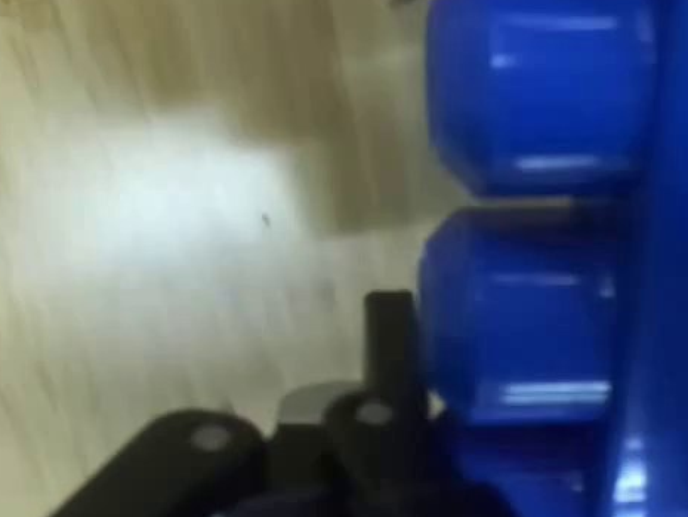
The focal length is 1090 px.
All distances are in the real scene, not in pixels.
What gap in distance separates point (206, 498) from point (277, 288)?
0.09m

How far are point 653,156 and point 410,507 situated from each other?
41 mm

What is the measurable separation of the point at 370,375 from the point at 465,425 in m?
0.01

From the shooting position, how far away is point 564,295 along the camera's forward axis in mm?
121

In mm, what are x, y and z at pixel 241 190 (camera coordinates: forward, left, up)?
(181, 17, 11)

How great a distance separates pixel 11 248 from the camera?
0.18 meters

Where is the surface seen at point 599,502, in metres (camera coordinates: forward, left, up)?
(0.129, -0.030, -0.029)

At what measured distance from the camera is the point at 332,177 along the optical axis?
18.2cm

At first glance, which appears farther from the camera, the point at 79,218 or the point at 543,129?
the point at 79,218

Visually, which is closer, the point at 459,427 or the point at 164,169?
the point at 459,427

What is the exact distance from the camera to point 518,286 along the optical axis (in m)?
0.12

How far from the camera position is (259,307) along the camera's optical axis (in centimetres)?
19.3

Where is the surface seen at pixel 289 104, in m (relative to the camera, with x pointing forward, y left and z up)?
(0.175, 0.009, 0.025)

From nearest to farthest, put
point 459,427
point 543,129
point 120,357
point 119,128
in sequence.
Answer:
point 543,129
point 459,427
point 119,128
point 120,357

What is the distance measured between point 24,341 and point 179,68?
56 millimetres

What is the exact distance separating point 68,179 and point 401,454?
83 millimetres

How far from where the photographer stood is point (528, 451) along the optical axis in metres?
0.14

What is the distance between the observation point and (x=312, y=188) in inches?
7.21

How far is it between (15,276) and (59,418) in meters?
0.03

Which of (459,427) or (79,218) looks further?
(79,218)

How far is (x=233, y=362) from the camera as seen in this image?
0.648 feet

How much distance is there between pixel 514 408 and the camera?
0.13 metres

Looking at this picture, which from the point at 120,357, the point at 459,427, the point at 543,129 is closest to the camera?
the point at 543,129
